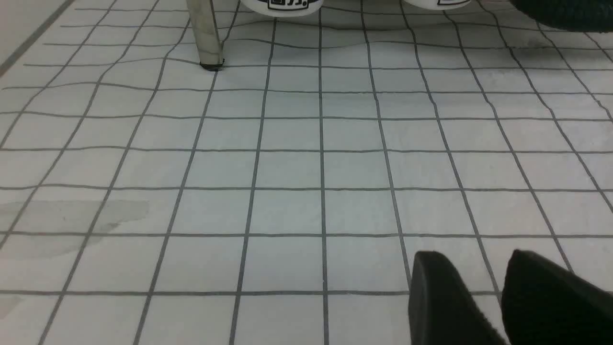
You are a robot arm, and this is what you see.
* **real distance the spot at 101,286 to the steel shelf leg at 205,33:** 23 centimetres
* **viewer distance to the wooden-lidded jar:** wooden-lidded jar not visible
